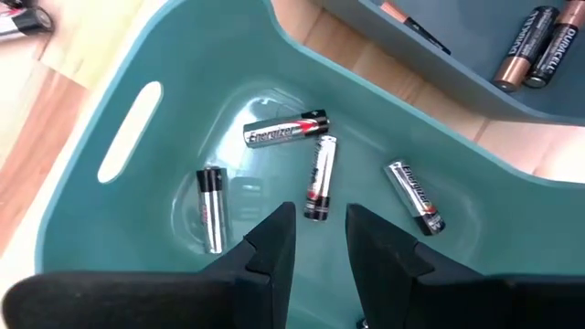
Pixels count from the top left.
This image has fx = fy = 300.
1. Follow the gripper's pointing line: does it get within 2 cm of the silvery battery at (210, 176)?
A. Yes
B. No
B
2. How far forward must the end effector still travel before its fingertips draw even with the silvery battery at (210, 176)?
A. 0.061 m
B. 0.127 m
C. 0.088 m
A
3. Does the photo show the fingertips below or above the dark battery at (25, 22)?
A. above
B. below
B
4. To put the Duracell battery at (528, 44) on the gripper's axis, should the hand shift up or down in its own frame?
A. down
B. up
B
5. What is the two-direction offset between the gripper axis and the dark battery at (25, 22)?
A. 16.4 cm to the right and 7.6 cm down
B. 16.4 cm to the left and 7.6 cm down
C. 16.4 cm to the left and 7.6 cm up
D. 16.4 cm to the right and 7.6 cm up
C
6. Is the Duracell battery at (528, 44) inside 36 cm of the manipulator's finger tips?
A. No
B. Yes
B
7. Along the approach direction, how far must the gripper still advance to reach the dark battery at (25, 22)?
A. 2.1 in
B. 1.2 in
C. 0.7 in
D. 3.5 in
D
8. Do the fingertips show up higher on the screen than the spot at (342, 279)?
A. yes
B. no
A
